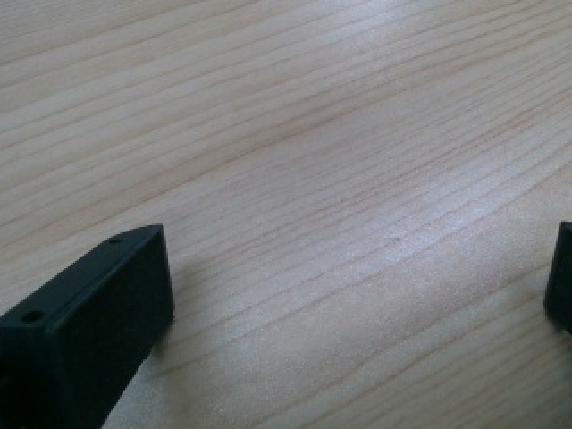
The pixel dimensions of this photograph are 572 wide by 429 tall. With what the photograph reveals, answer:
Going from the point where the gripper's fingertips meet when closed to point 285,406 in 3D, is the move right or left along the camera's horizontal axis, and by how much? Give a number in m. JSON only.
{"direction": "left", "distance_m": 0.019}

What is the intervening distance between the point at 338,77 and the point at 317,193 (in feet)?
0.147

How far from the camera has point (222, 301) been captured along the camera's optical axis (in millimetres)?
100

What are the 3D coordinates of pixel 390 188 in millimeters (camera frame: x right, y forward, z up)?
(30, 109, 7)

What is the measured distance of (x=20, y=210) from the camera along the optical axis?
11.6 centimetres

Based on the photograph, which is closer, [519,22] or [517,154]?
[517,154]

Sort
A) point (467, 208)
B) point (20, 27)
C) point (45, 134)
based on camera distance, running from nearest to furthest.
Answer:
point (467, 208) < point (45, 134) < point (20, 27)

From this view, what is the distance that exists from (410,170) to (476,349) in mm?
51

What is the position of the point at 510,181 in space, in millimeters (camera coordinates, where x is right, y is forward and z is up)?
(65, 107, 10)

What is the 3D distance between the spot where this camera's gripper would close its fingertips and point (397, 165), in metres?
0.026

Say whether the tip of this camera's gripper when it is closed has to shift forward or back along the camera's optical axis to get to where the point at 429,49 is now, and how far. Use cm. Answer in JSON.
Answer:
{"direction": "forward", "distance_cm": 2.0}

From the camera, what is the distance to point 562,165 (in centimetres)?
10.8

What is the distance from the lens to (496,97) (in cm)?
12.1

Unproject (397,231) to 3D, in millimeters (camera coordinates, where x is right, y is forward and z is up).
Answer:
(31, 104, -5)

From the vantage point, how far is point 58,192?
117mm

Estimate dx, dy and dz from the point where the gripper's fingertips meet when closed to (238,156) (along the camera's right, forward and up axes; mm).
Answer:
(-33, 6, 25)

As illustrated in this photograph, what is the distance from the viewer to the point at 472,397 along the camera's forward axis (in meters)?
0.085

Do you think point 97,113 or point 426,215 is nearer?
point 426,215

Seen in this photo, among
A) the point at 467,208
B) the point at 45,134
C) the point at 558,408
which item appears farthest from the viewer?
the point at 45,134

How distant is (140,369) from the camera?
0.094m

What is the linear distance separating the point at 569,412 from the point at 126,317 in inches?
3.79

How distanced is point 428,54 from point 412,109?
2.6 cm

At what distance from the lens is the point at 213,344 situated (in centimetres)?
9.5

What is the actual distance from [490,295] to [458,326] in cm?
1.2

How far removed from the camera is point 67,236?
11.1 cm

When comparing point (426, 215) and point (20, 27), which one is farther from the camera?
point (20, 27)
